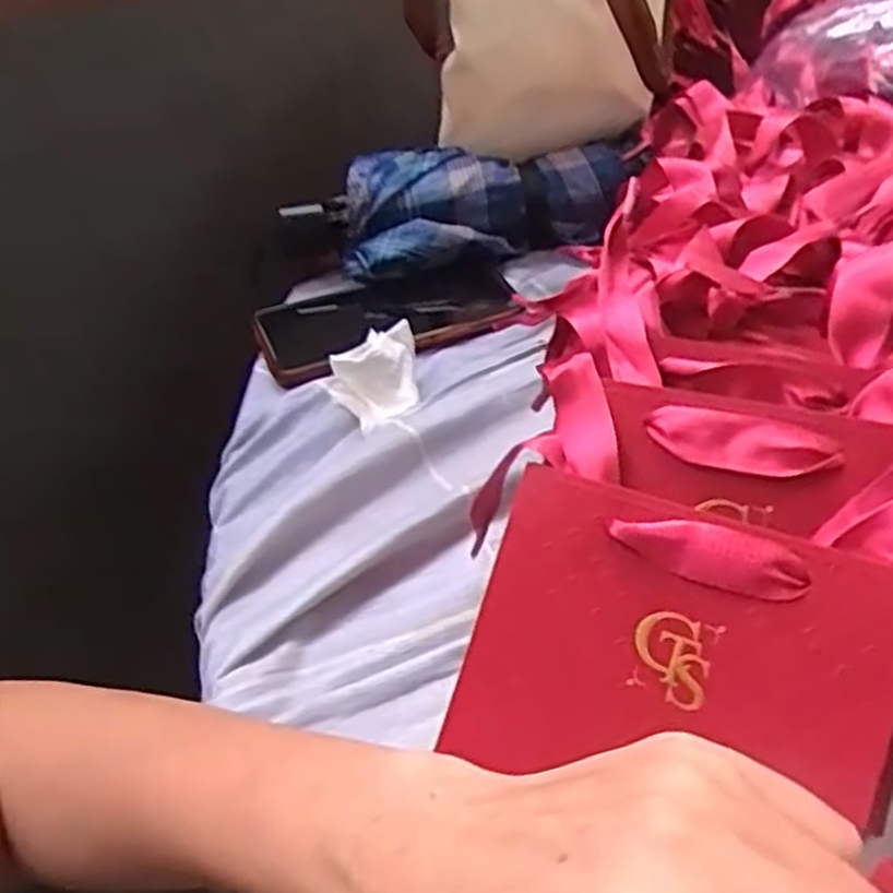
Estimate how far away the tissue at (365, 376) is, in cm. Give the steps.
Edge pixels: (327, 393), (414, 336)
Real size ≈ 5.7 cm
Size in pixels = √((414 - 327)² + (393 - 336)²) = 104 px
Focal length ≈ 840 px
Depth = focal length · real size / size in pixels = 840 · 5.7 / 104 = 46.0 cm
